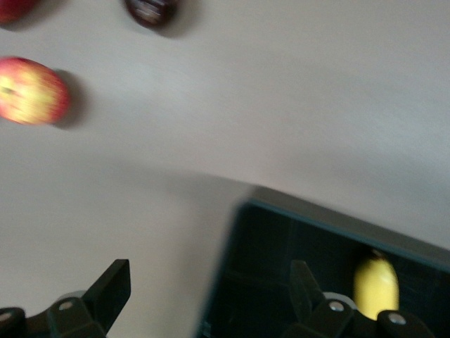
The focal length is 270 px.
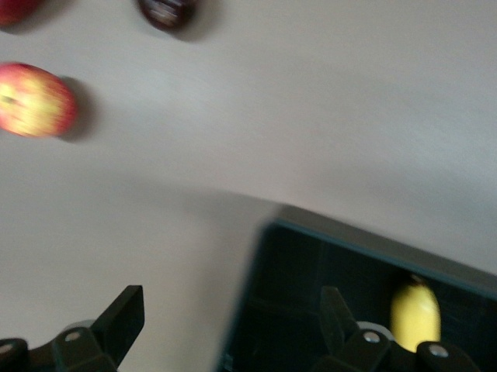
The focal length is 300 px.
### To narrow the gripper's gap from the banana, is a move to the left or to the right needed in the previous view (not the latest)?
right

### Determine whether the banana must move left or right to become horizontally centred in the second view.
left

